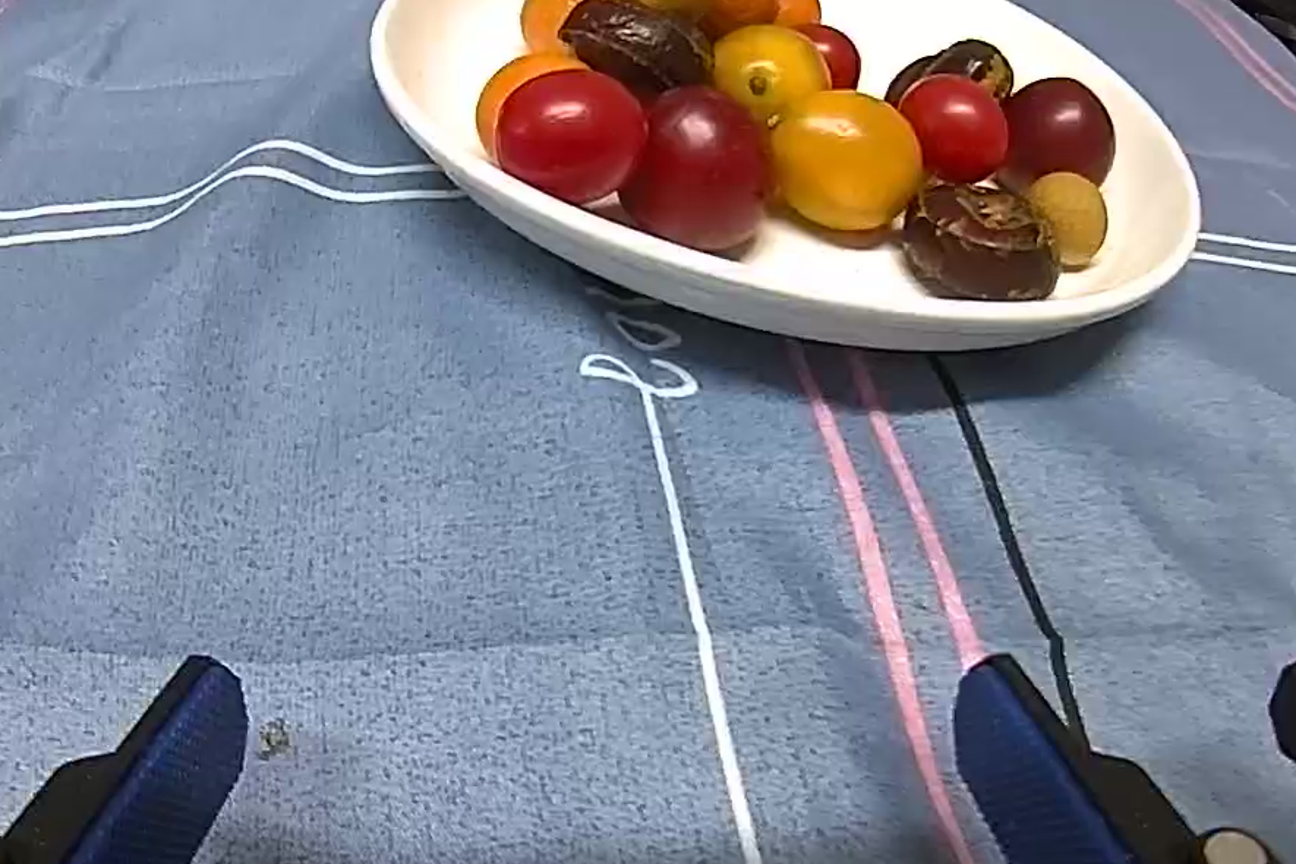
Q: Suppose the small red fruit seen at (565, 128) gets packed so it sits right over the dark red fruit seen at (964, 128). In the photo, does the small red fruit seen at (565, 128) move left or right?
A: right
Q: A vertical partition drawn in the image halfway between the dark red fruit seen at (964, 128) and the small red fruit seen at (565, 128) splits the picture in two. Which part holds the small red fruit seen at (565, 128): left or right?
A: left
